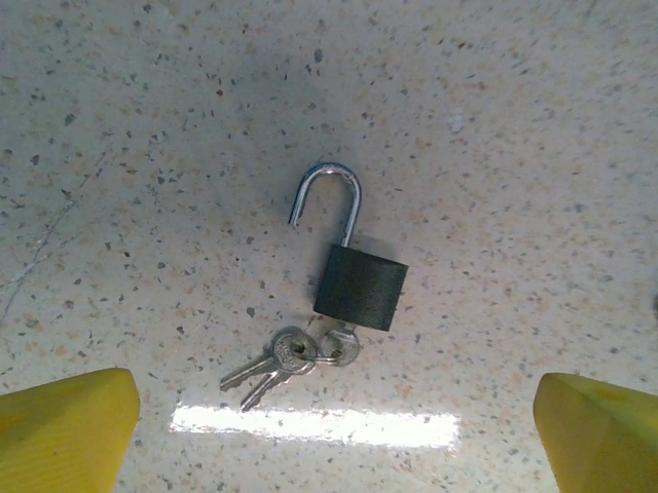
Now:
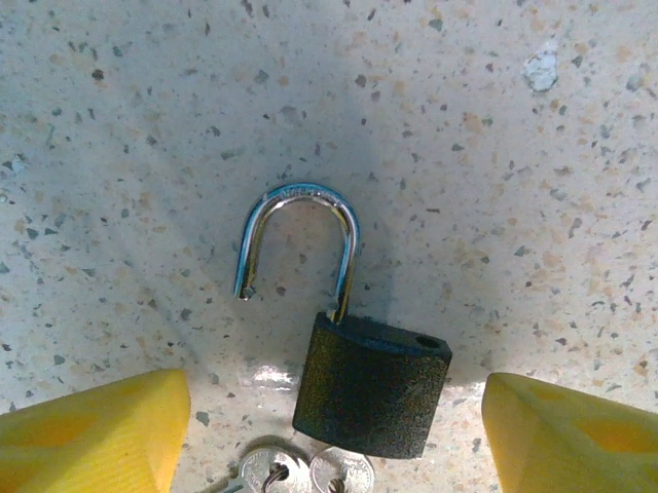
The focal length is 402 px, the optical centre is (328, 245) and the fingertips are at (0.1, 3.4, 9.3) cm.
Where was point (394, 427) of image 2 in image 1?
[375, 308]
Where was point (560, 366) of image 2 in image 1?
[465, 288]
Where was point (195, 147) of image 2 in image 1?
[270, 139]
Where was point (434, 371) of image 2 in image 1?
[398, 274]
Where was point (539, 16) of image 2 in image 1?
[454, 95]
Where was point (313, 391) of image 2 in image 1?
[329, 285]
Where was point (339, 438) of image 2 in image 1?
[343, 314]
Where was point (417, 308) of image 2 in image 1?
[387, 246]
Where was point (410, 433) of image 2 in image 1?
[384, 312]
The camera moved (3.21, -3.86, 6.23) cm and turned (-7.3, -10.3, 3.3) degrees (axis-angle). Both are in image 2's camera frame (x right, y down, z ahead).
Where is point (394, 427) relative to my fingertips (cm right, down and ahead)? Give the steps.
Same point in image 1: (375, 308)
Lens distortion: small
Without the rotation = (375, 308) rotated by (7.3, 10.3, -3.3) degrees = (452, 253)
Parallax in y = 253 - 427 = -174 px
Pixels from centre = 253 - 245 = 8 px
Depth = (focal length × move down - pixels from centre × move ahead) / parallax = (402 × (-3.86) - 8 × 6.23) / (-174) = (-1551.72 - 49.84) / (-174) = -1601.56 / (-174) = 9.2 cm
Right of the camera = (x - centre x) × depth / focal length = (394 - 328) × 9.2 / 402 = 1.5 cm
Down from the camera = (y - centre y) × depth / focal length = (427 - 245) × 9.2 / 402 = 4.2 cm
From the fingertips = (right, down, depth) - fingertips = (1.5, 4.2, 9.2) - (0.1, 3.4, 9.3) = (1.4, 0.8, -0.1) cm
Between the fingers? yes
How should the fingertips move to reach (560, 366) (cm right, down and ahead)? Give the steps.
Same point in image 1: (465, 288)
Lens distortion: small
Without the rotation = (465, 288) rotated by (7.3, 10.3, -3.3) degrees = (552, 227)
Parallax in y = 227 - 366 = -139 px
Pixels from centre = 227 - 245 = -18 px
Depth = (focal length × move down - pixels from centre × move ahead) / parallax = (402 × (-3.86) - (-18) × 6.23) / (-139) = (-1551.72 - (-112.14)) / (-139) = -1439.58 / (-139) = 10.4 cm
Right of the camera = (x - centre x) × depth / focal length = (560 - 328) × 10.4 / 402 = 6.0 cm
Down from the camera = (y - centre y) × depth / focal length = (366 - 245) × 10.4 / 402 = 3.1 cm
From the fingertips = (right, down, depth) - fingertips = (6.0, 3.1, 10.4) - (0.1, 3.4, 9.3) = (5.9, -0.3, 1.1) cm
Between the fingers? no
